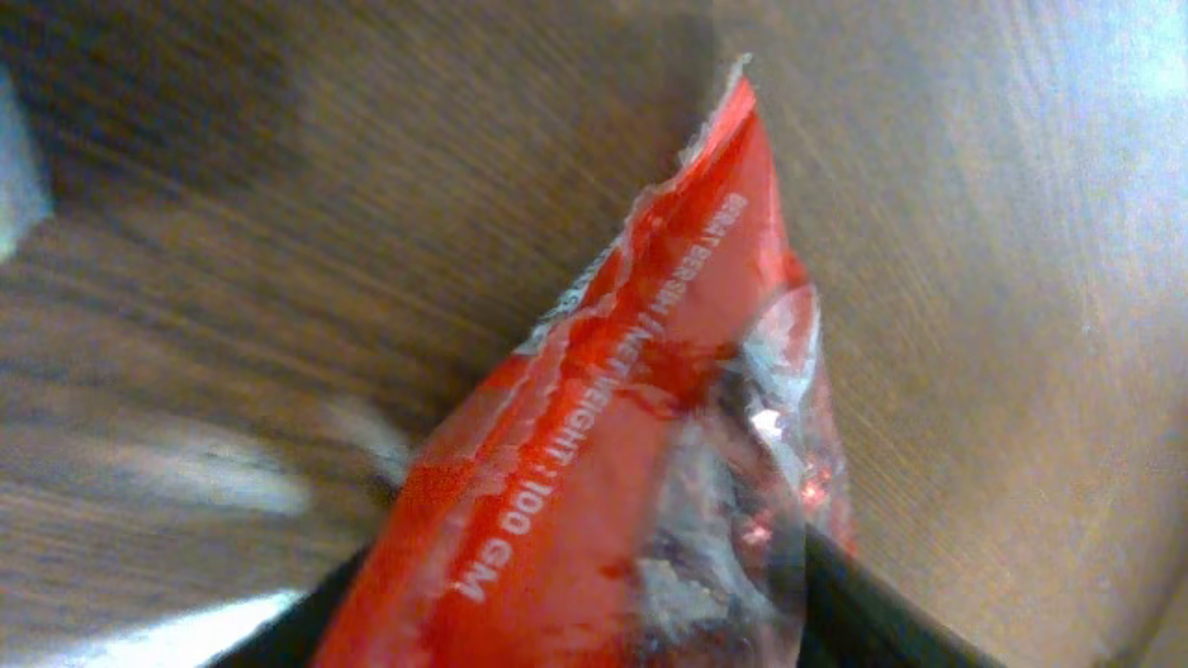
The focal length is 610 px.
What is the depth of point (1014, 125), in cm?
17.3
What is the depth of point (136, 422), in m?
0.073
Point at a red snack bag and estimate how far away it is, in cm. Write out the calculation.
Location: (624, 475)
Endpoints: (513, 356), (802, 598)
Span in pixels = √((802 − 513)² + (598 − 356)²) = 377 px
Actual span ≈ 4.5 cm
Depth = focal length × actual span / span in pixels = 610 × 4.5 / 377 = 7.3 cm
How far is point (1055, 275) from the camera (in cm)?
21.8
